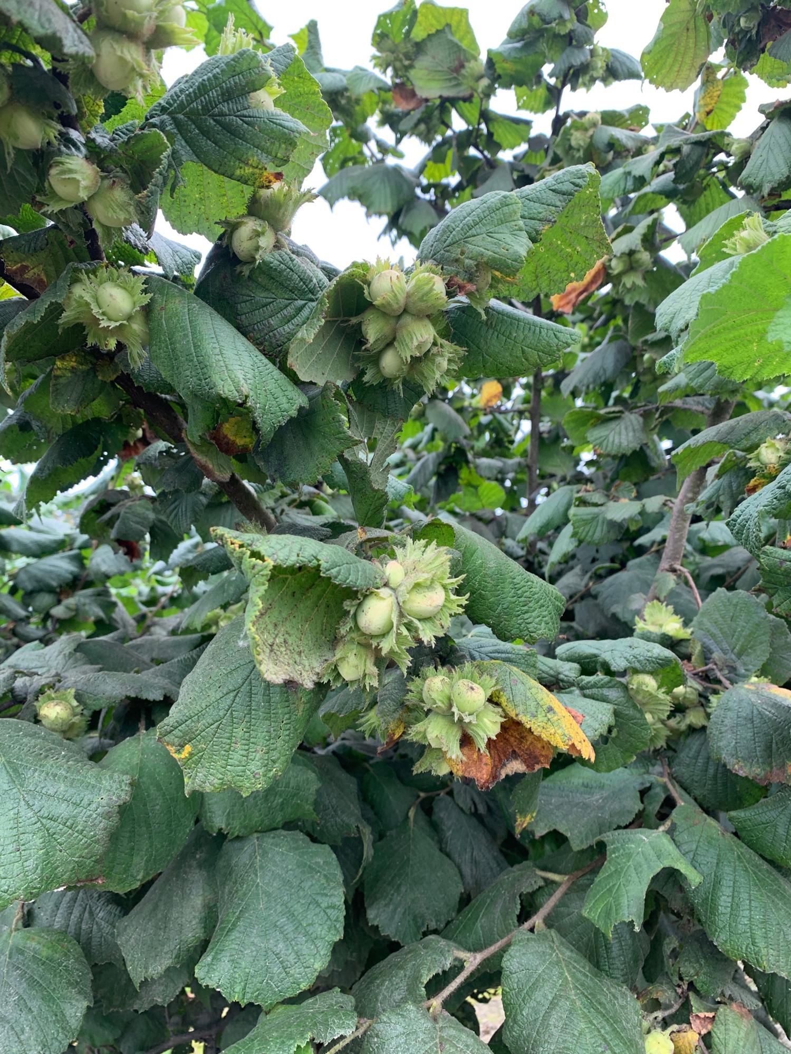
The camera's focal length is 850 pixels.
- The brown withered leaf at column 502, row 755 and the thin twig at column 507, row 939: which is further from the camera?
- the thin twig
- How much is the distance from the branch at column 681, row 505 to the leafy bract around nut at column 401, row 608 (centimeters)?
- 47.8 centimeters
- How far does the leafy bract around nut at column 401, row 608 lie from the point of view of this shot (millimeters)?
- 385 millimeters
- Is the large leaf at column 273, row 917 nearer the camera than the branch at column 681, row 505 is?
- yes
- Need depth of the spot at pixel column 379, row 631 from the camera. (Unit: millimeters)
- 380 millimeters
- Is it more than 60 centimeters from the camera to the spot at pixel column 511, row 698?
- no
